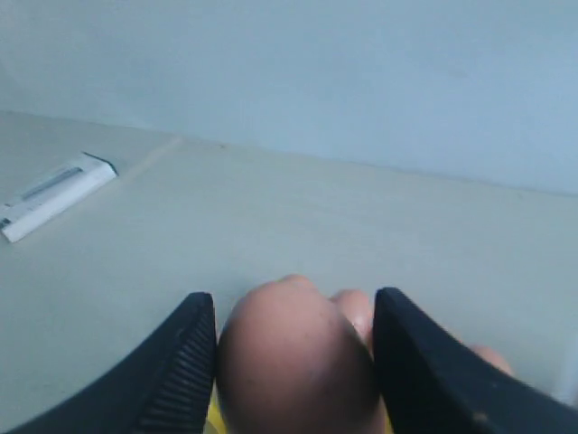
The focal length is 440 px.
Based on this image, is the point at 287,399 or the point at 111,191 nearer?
the point at 287,399

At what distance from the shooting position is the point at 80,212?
26.26 inches

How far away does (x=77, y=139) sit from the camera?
35.80 inches

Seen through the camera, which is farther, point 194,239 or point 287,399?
point 194,239

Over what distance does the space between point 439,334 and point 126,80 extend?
32.31 inches

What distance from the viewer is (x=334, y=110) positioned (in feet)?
1.891

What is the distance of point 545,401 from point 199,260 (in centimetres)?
46.4

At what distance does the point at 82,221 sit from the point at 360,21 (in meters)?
0.464

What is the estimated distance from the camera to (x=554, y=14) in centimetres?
37.5

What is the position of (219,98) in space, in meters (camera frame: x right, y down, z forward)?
(-0.107, -0.157, 0.694)

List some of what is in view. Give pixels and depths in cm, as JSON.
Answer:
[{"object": "brown eggs", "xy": [294, 362], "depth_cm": 10.7}]

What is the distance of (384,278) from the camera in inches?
16.46

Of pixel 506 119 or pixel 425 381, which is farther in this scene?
pixel 506 119

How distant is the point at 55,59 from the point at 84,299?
608 mm

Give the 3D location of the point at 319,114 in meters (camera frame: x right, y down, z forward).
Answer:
(0.043, -0.113, 0.595)

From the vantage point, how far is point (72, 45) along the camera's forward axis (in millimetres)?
839

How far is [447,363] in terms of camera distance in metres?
0.080

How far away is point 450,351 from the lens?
0.084 metres
